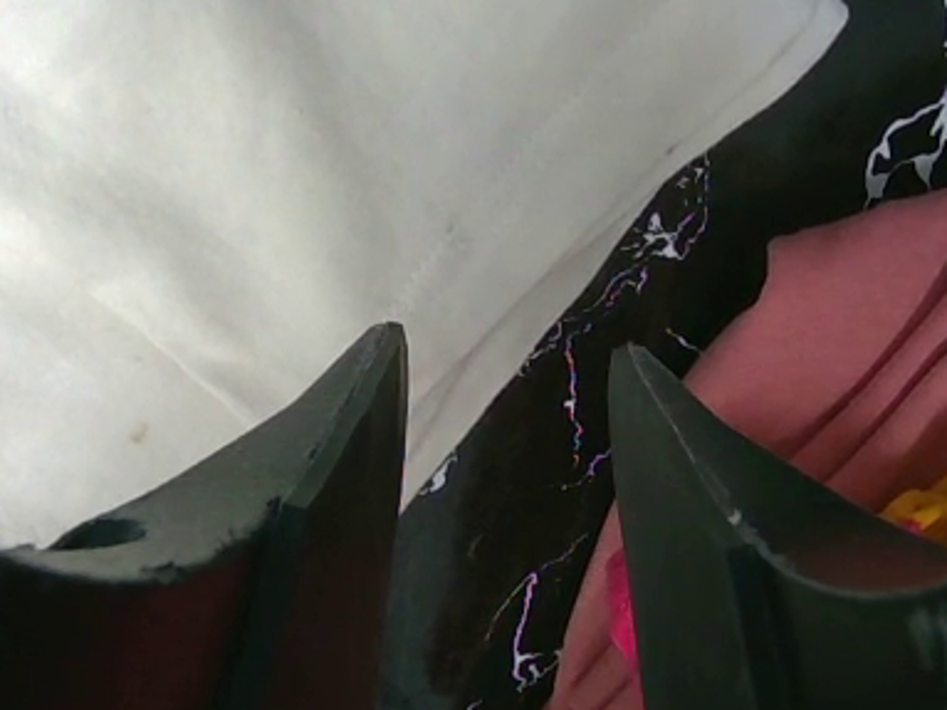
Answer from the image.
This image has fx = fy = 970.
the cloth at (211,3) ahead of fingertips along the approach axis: 4.7cm
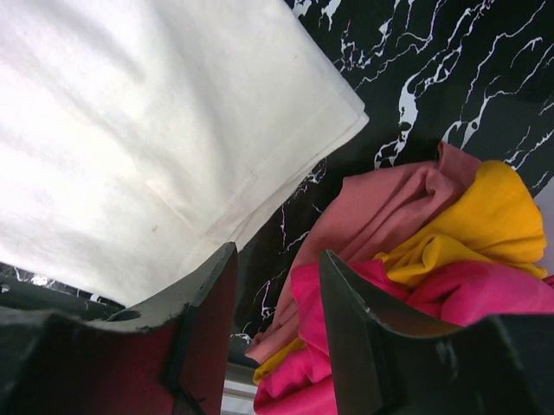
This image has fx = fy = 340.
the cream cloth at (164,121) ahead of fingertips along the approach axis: 7.8cm
